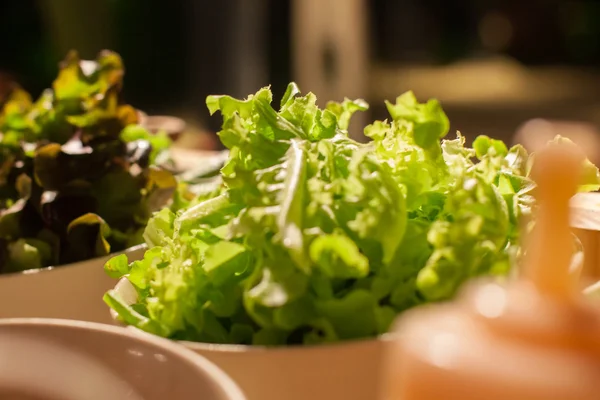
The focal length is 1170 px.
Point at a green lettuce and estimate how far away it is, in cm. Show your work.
Location: (325, 224)
Edge pixels: (105, 296), (597, 172)
Apparent size = √((597 − 105)² + (296 − 172)²) = 507 px
Real size ≈ 26.0 cm
Depth = focal length × real size / apparent size = 1170 × 26.0 / 507 = 60.0 cm
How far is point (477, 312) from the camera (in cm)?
43.7
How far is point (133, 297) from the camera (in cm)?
65.5
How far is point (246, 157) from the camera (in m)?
0.642
